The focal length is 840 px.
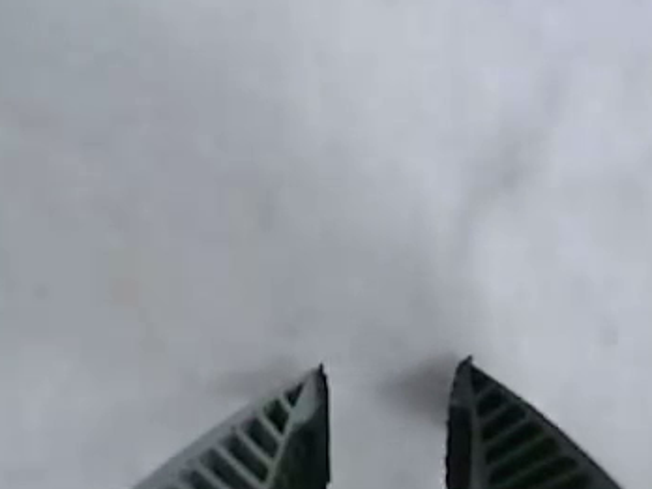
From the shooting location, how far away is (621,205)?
11.4 centimetres

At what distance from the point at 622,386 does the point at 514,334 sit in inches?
0.70

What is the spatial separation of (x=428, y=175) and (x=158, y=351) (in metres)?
0.05

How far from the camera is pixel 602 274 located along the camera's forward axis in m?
0.12

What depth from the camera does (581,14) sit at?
0.357 feet

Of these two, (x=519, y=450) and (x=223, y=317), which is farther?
(x=223, y=317)

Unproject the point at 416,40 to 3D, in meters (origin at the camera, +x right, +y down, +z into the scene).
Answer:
(0.012, -0.027, 0.112)

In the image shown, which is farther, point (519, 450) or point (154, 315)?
point (154, 315)

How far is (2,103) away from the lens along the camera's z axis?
0.393ft

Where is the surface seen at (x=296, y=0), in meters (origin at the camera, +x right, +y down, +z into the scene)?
(-0.004, -0.032, 0.112)

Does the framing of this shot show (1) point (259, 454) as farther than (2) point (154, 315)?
No

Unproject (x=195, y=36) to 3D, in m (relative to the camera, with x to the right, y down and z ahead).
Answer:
(-0.017, -0.028, 0.114)

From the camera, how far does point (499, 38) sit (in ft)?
0.36

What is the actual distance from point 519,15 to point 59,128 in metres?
0.06

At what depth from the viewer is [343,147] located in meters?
0.12

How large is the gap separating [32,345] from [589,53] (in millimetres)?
90

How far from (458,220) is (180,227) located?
39 millimetres

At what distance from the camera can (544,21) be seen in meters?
0.11

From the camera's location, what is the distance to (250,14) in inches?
4.45

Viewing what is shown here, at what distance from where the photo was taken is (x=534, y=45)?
11.0cm

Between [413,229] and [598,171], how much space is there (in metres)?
0.03
